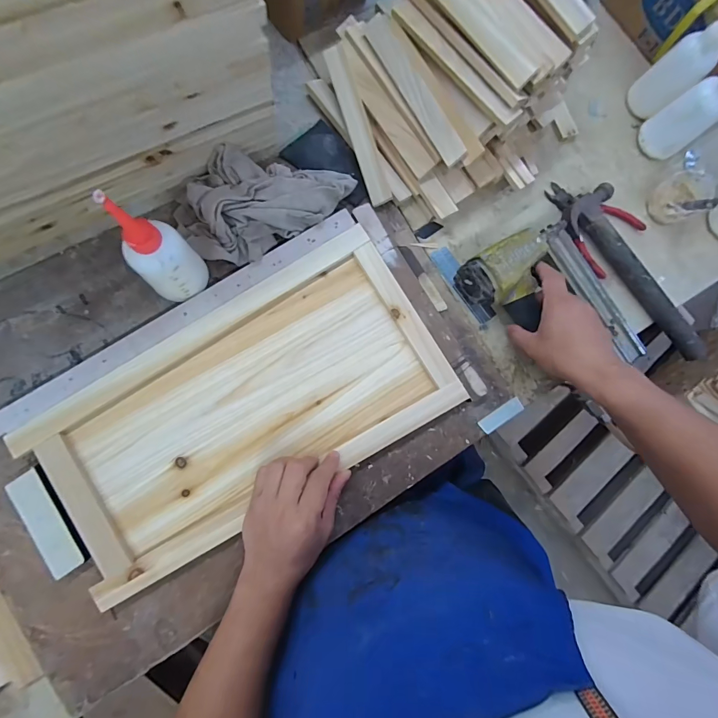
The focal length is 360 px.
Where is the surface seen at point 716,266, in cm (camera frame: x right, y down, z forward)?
(53.6, -13.9, 54.5)

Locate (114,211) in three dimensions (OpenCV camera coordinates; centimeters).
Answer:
(-19.2, -11.5, 28.6)

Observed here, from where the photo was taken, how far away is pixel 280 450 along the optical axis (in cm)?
41.8

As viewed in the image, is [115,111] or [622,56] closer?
[115,111]

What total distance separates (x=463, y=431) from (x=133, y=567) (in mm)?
394

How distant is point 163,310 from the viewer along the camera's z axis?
16.98 inches

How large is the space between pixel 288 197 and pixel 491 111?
0.842ft

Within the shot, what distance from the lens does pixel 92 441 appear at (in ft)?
1.293

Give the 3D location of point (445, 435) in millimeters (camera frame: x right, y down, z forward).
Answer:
(109, 96, 455)

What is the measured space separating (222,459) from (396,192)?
393 millimetres

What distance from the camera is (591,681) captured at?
0.202 metres

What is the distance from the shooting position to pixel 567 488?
1089 millimetres

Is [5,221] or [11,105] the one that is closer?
[11,105]

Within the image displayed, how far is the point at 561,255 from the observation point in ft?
1.569

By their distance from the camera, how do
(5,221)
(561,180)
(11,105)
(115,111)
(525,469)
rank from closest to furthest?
(11,105) → (115,111) → (5,221) → (561,180) → (525,469)

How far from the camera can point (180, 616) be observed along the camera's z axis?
384 mm

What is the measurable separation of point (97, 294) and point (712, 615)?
655mm

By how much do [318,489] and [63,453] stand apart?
273mm

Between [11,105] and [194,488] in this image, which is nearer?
[11,105]

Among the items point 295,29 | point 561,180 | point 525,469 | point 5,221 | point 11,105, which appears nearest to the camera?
point 11,105

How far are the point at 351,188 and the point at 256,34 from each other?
173 millimetres

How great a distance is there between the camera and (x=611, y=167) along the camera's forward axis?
0.544m

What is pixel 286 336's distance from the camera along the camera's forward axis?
438mm
